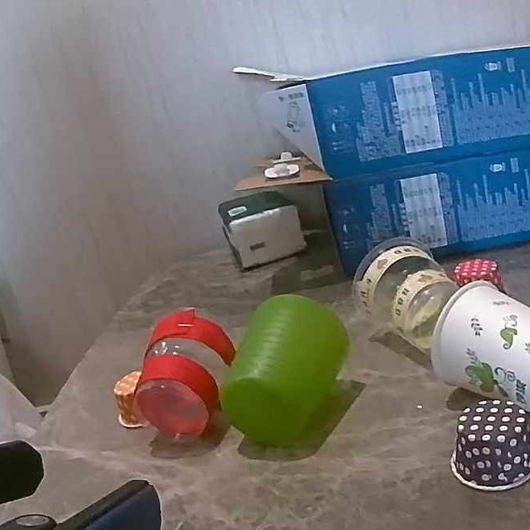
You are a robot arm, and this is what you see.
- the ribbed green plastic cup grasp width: 2.5 inches
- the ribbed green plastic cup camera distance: 14.8 inches
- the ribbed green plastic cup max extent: 3.9 inches
